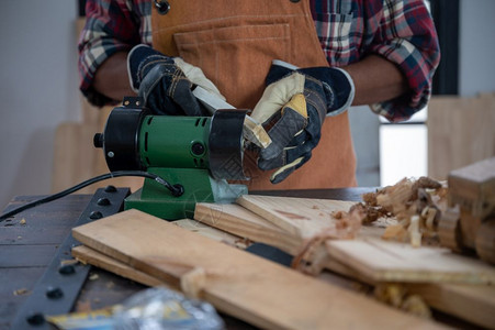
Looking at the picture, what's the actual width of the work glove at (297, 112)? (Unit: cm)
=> Roughly 10cm.
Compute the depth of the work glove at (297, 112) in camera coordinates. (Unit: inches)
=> Approximately 49in.
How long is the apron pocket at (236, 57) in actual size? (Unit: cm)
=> 19cm, roughly.
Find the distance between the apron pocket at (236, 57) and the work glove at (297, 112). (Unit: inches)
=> About 9in, straight-line.
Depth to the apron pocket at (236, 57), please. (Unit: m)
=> 1.42m.
